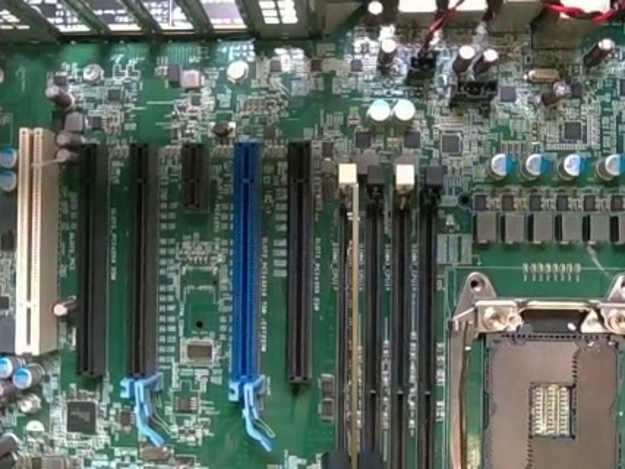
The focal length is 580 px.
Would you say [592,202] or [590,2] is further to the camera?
[592,202]

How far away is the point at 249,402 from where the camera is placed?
208 mm

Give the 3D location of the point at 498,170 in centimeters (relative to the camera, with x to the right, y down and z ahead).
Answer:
(6.9, -2.4, 21.4)

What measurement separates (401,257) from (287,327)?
0.05 m

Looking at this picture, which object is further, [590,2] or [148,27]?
[148,27]

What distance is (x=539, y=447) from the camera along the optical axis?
21.4cm

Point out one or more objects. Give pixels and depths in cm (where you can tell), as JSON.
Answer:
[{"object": "ram", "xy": [356, 380]}, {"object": "CPU socket", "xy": [559, 400], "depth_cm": 21.5}]

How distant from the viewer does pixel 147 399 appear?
0.21 meters

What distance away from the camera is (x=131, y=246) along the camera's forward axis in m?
0.23

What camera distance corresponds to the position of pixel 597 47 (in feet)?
0.69

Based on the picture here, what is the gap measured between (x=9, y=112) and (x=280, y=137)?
111 millimetres

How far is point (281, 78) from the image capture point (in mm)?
229

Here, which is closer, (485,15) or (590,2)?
(590,2)

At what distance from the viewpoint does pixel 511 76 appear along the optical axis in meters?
0.22

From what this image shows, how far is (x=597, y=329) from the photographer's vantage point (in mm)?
216

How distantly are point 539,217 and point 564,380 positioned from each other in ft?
0.20

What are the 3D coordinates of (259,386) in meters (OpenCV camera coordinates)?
(-0.020, 0.058, 0.220)

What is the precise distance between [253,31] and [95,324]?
129 mm
